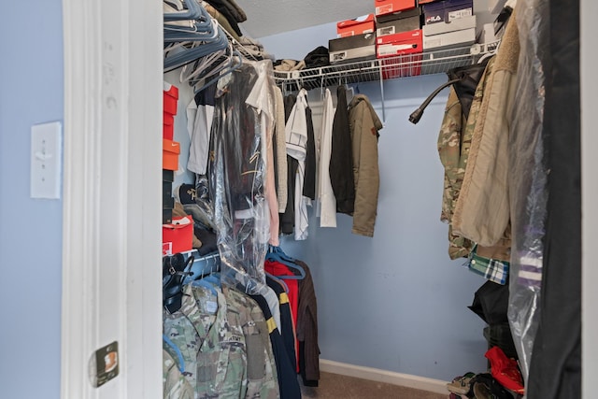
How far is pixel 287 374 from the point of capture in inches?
51.3

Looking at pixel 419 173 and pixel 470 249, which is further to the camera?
pixel 419 173

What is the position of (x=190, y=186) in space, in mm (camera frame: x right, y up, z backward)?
(-552, 66, -1357)

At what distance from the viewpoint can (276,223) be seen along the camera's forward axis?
138 centimetres

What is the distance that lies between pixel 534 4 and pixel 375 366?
2062 mm

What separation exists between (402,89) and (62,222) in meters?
1.92

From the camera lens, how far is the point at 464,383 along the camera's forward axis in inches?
51.4

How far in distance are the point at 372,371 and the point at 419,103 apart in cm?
186

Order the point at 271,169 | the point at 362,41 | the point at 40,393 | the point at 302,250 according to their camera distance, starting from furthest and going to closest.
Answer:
the point at 302,250 → the point at 362,41 → the point at 271,169 → the point at 40,393

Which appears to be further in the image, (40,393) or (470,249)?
(470,249)

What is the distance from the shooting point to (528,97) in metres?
0.58

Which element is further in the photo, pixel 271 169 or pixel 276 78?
pixel 276 78

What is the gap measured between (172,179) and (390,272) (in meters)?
1.49

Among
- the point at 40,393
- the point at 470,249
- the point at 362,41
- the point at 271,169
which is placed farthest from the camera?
the point at 362,41

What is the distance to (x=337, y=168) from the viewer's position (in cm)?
150

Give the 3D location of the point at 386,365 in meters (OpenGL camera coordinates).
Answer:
(0.60, -1.15, -1.85)

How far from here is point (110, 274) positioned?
1.34 feet

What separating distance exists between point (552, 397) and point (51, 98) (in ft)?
2.96

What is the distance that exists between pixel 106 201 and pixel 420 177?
1.78 m

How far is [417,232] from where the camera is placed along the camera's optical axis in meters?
1.80

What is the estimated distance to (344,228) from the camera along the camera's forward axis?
6.37ft

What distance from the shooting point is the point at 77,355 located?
1.28ft

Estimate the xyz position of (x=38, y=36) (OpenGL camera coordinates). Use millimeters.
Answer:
(-414, 258, -426)
